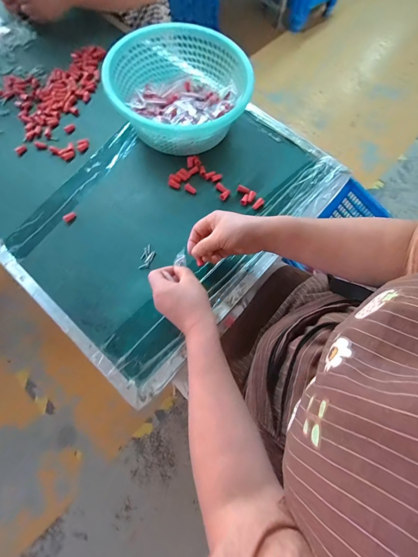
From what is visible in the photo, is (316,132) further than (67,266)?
Yes

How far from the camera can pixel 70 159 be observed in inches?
22.98

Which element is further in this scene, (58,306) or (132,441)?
(132,441)

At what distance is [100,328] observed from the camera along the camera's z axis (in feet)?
1.517

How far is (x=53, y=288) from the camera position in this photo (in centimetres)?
49.0

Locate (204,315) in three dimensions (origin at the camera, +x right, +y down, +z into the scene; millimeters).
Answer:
(-6, 51, 375)

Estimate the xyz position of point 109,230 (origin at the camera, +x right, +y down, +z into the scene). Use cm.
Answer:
(-19.0, -9.3, 52.4)

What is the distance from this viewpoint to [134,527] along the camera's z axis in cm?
96.6

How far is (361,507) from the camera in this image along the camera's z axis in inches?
6.07

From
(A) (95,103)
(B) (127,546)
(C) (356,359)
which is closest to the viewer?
(C) (356,359)

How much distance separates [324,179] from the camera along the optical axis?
0.551m

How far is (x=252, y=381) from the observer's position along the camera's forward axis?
1.314 ft

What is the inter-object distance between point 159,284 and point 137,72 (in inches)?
19.22

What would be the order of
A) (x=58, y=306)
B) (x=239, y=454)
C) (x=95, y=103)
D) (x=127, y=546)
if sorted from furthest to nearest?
(x=127, y=546) → (x=95, y=103) → (x=58, y=306) → (x=239, y=454)

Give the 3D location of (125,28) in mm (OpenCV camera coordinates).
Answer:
(-228, -684, 746)

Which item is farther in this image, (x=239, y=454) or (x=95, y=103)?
(x=95, y=103)

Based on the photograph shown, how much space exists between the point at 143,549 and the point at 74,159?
1.229 metres

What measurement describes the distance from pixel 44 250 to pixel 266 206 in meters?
0.434

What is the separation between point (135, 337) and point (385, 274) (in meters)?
0.384

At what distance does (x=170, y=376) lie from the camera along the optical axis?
1.436 feet

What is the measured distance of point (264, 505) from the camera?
0.774 feet

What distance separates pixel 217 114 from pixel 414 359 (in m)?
0.518

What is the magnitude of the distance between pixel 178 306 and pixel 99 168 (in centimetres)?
37.4
